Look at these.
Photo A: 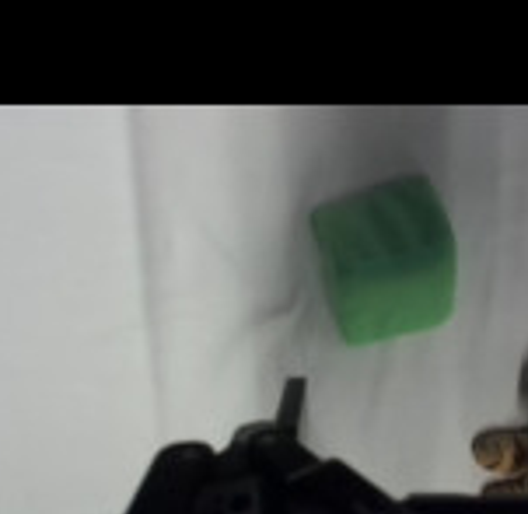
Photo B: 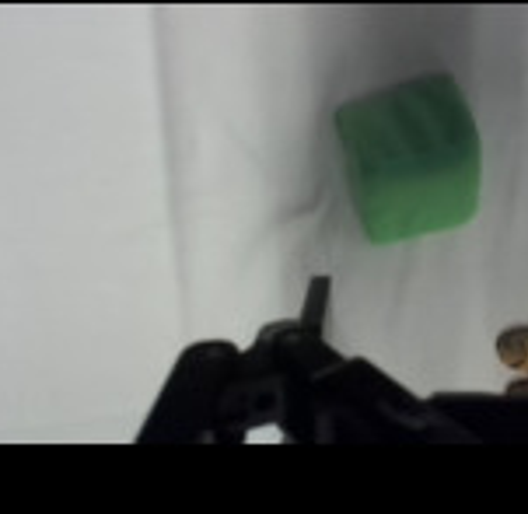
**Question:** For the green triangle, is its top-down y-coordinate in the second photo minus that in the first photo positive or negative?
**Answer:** negative

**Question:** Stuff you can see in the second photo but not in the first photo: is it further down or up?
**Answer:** down

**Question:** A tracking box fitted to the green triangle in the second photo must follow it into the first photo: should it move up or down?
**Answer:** down

